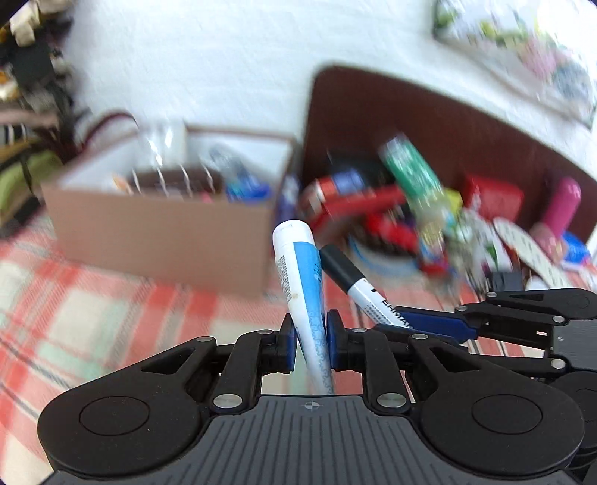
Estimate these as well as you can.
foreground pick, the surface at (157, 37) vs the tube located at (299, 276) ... The tube located at (299, 276).
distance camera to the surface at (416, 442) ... 1.8in.
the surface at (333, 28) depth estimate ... 13.1in.
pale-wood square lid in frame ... No.
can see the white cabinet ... No.
